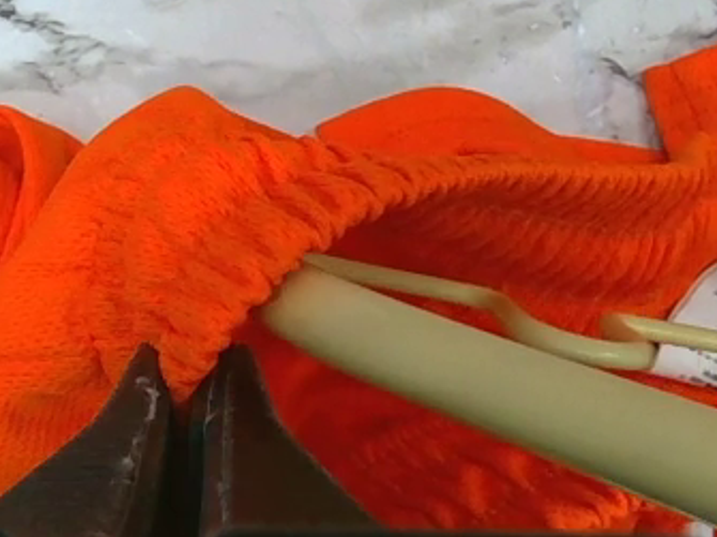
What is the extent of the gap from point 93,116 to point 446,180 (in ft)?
0.417

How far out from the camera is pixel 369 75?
261 mm

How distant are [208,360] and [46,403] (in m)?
0.044

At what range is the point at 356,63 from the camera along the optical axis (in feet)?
0.853

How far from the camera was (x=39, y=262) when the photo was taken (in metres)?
0.154

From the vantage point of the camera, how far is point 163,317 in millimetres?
130

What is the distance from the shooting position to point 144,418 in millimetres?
105

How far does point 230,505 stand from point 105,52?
0.189 meters

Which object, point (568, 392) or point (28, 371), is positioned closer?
point (568, 392)

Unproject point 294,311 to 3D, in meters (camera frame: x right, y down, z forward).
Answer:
(-0.009, 0.006, 0.123)

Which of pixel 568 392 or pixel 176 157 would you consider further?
pixel 176 157

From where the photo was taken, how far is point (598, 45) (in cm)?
27.6

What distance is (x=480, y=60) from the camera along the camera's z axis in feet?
0.881

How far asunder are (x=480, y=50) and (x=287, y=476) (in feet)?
0.657

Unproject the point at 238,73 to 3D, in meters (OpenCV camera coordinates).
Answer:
(-0.033, -0.054, 0.252)

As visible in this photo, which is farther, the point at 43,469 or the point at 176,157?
the point at 176,157

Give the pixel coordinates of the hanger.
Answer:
(656, 463)

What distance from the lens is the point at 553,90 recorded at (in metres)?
0.274
